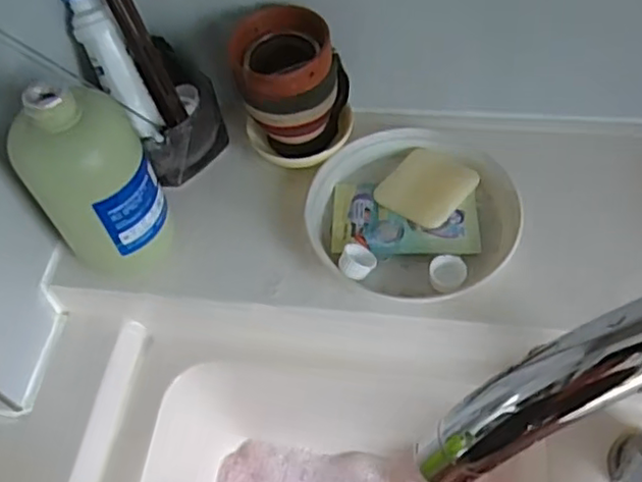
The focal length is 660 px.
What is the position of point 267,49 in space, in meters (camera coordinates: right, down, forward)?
(-0.038, -0.138, 0.475)

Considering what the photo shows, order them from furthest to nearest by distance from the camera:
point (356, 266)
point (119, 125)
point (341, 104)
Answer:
point (341, 104)
point (356, 266)
point (119, 125)

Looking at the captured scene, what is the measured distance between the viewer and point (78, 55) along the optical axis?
1.675 feet

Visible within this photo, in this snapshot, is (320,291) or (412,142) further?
(412,142)

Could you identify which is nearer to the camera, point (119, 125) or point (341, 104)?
point (119, 125)

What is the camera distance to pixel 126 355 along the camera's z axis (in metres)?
0.506

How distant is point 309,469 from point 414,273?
0.736 feet

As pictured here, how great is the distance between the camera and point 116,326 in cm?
51.1

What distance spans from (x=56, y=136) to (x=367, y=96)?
25.2cm

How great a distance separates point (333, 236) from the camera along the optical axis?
0.485 meters

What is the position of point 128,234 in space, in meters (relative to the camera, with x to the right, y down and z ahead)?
(-0.130, -0.004, 0.448)

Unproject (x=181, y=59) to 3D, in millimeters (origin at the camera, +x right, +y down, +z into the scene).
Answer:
(-112, -146, 536)

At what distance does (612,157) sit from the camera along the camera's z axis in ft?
1.680

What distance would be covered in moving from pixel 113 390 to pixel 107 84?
0.758ft

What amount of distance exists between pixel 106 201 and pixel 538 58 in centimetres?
36.5

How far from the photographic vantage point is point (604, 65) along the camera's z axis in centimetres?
54.2

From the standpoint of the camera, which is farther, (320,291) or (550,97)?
(550,97)

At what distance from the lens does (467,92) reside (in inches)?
21.73

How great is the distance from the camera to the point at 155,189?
455mm

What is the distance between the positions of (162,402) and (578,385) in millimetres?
364

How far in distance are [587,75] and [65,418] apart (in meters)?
0.490

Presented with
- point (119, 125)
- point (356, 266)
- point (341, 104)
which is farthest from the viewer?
point (341, 104)

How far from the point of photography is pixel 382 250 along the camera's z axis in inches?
18.82
